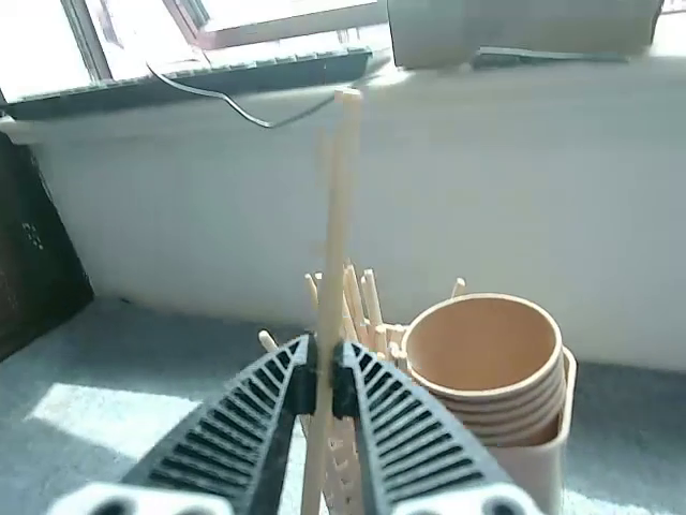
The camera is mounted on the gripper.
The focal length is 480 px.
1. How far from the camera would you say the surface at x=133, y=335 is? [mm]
663 mm
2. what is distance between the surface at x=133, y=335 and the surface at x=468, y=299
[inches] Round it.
21 in
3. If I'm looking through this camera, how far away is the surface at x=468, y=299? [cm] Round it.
27 cm
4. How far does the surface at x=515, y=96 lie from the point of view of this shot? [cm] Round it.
37 cm
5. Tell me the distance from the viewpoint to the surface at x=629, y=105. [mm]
353 mm
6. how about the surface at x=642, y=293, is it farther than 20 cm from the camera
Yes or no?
yes
